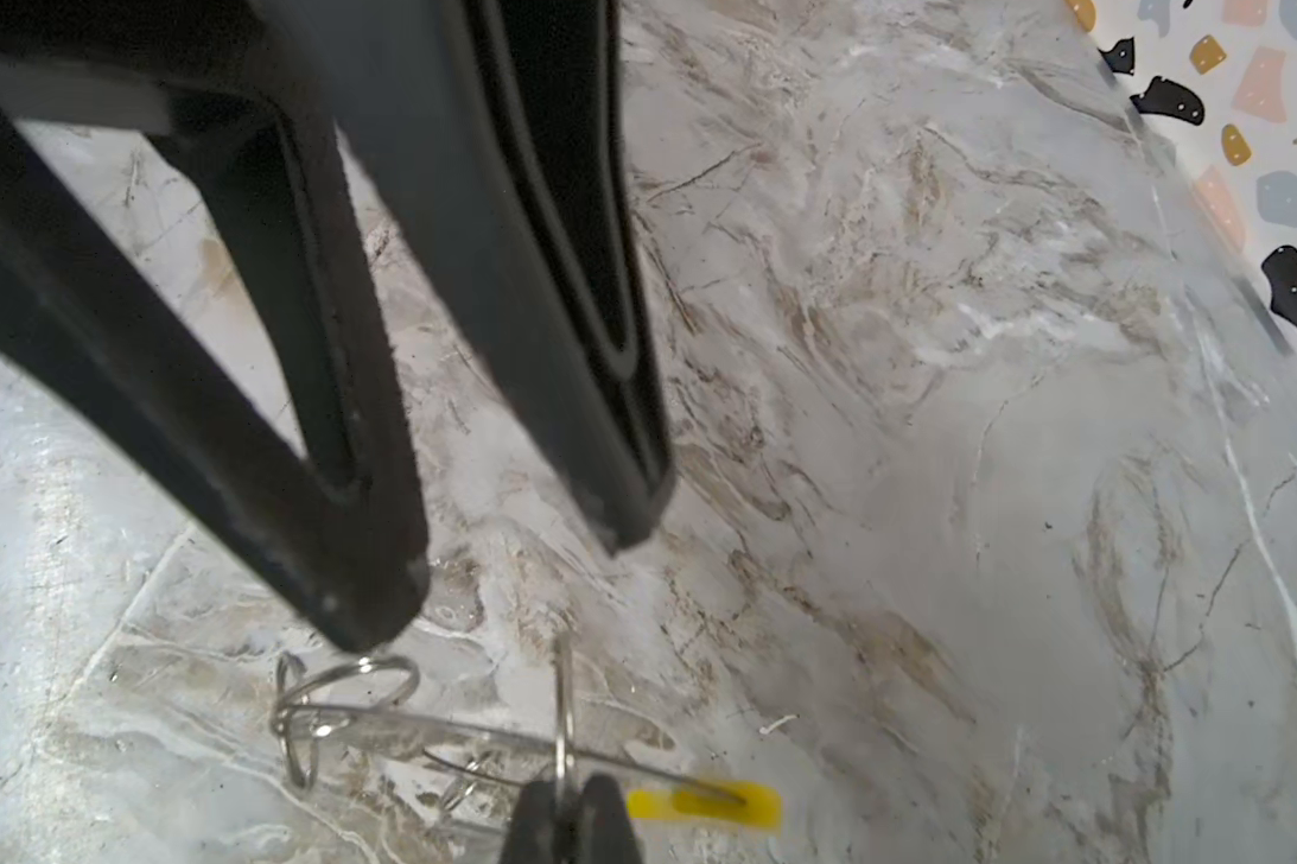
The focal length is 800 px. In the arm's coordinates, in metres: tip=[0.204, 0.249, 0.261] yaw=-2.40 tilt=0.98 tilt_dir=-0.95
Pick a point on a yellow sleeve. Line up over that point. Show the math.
Yellow sleeve: pixel (703, 806)
Spot straight below the gripper: (447, 831)
Offset right in the picture ≈ 0.102 m
Offset up in the picture ≈ 0.008 m
Picture right, in the arm's axes = (cos(yaw), sin(yaw)) = (cos(-2.40), sin(-2.40)) = (-0.737, -0.675)
Picture up, in the arm's axes = (-sin(yaw), cos(yaw)) = (0.675, -0.737)
Move = offset right * picture right + offset up * picture up = 0.102 * (-0.737, -0.675) + 0.008 * (0.675, -0.737) = (-0.070, -0.075) m
Goal = tip + move = (0.204, 0.249) + (-0.070, -0.075) = (0.134, 0.174) m
Distance to move = sqrt((-0.070)^2 + (-0.075)^2) = 0.103 m
Already lined up (within 0.02 m)? 0.103 >= 0.02, so no
